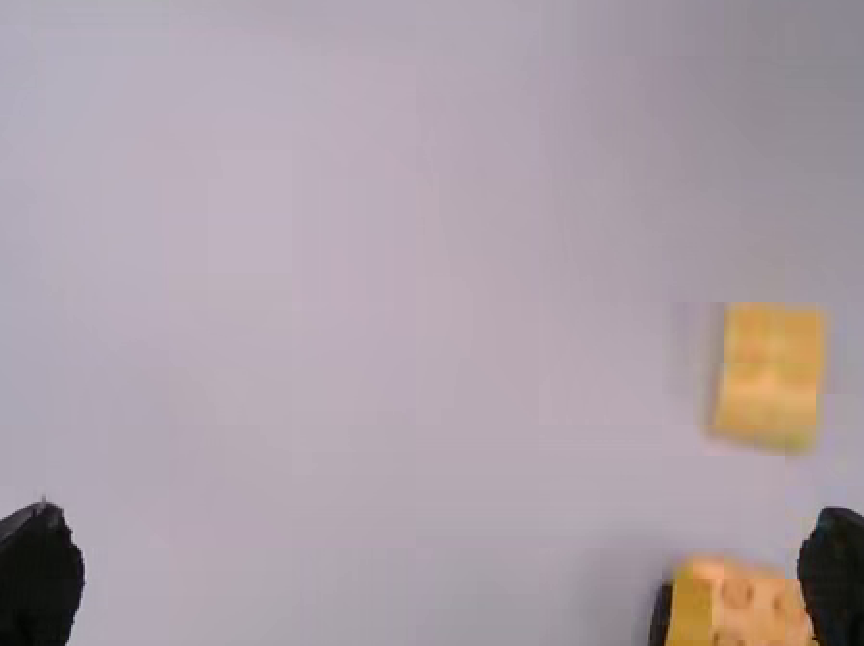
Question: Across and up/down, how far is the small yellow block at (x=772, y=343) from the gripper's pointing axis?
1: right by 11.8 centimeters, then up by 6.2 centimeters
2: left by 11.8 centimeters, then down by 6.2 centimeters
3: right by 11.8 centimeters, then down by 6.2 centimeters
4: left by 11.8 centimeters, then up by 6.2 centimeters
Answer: 3

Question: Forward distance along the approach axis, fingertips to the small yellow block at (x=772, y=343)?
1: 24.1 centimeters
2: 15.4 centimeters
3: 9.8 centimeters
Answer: 2

